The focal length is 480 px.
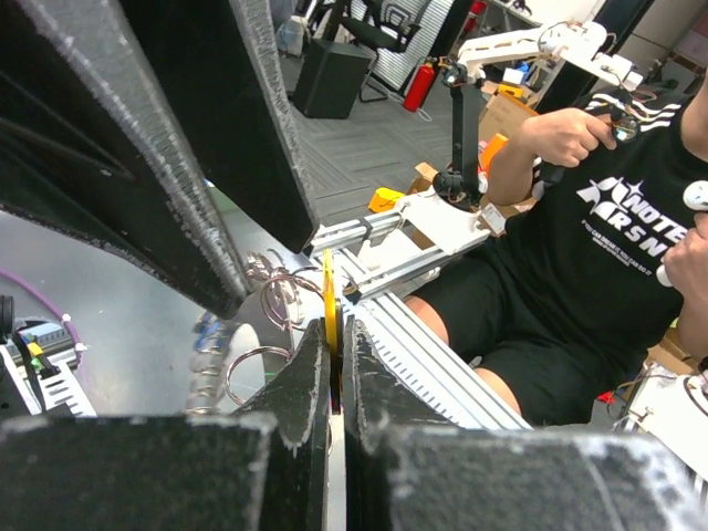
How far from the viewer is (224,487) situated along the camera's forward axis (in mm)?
30

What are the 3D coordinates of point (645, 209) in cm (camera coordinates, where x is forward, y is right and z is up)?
(79.8, 48.3, 9.3)

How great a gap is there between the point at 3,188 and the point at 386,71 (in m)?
4.507

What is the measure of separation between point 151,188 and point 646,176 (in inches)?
35.15

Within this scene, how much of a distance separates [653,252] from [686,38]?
4.388 meters

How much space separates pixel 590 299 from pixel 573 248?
99mm

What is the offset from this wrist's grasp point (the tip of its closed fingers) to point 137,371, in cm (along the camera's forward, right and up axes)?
(36.3, -23.0, -9.6)

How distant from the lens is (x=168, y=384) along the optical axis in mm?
515

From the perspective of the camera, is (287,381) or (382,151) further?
(382,151)

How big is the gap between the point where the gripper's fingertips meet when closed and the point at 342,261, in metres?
0.645

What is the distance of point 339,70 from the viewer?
3177mm

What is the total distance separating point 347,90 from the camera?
3.323m

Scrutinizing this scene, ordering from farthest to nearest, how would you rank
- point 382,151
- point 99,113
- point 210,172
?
point 382,151 → point 210,172 → point 99,113

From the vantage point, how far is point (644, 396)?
2.506 ft

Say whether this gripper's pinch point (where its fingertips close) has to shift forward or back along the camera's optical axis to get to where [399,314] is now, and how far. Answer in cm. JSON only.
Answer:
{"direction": "forward", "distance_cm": 60.0}

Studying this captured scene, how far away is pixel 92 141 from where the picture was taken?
92mm

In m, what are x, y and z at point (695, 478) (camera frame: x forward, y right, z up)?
(0.698, 0.496, -0.310)

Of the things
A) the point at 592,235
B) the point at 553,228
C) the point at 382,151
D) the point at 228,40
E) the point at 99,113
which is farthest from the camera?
the point at 382,151

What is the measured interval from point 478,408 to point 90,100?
0.666 metres

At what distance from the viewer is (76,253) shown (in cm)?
59.8

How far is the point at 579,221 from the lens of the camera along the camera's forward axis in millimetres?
873

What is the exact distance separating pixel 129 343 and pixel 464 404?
43.8 cm

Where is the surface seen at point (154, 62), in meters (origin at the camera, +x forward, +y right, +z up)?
(0.115, -0.049, 0.050)

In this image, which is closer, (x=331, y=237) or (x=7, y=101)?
(x=7, y=101)

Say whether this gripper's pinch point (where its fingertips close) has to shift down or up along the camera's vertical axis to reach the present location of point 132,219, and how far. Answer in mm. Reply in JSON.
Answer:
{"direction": "up", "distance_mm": 29}

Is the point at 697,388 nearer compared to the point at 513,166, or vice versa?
the point at 697,388

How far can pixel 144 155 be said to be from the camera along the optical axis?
86mm
